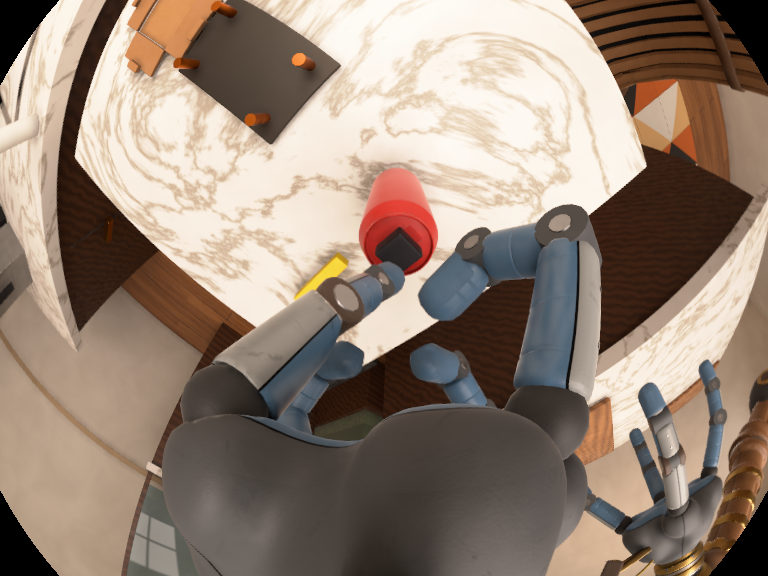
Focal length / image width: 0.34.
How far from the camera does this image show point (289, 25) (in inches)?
7.64

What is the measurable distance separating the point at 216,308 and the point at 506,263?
2066 mm

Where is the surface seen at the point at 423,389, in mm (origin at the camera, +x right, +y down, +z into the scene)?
(179, 460, 1115)

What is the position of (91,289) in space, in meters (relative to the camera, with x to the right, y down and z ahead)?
(-1.414, 0.007, 0.688)

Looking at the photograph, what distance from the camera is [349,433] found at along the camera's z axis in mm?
1529

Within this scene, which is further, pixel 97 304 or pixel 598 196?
pixel 97 304

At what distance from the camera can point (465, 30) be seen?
0.646ft

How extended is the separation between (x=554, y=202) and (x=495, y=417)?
0.41 metres

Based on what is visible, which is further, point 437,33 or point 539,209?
point 539,209

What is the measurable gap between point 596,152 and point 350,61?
0.37 metres

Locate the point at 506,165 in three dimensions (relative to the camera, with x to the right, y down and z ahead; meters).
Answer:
(0.167, -0.167, 0.303)

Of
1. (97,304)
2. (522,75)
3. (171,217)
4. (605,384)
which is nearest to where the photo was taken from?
(522,75)

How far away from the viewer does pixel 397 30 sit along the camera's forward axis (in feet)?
0.67

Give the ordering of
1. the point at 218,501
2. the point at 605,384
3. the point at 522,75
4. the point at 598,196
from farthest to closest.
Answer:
the point at 605,384 > the point at 598,196 > the point at 522,75 > the point at 218,501

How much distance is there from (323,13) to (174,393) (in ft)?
8.49

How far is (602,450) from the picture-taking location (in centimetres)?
112.0

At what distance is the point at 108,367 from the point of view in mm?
1214

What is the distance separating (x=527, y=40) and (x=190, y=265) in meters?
0.67

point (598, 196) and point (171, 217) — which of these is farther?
point (171, 217)

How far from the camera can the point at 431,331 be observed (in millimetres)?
1336

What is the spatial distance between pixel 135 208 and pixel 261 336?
56.5 centimetres

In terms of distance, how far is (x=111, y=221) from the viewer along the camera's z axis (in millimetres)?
586

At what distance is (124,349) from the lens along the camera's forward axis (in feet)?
4.65
